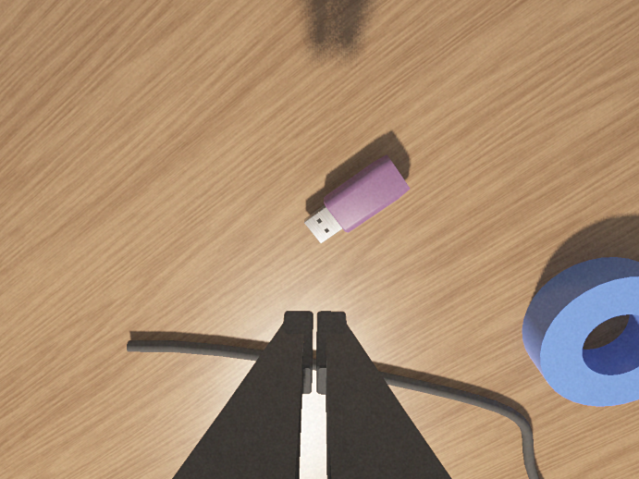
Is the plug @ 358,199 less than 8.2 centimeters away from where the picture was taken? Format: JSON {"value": false}
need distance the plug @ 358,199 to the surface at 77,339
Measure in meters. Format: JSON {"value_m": 0.156}
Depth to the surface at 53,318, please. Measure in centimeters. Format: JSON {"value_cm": 20.9}
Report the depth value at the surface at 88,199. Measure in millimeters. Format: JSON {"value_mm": 186}
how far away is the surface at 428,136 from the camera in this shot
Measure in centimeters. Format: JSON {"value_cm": 17.4}
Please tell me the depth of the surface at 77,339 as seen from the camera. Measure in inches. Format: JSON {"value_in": 8.4}
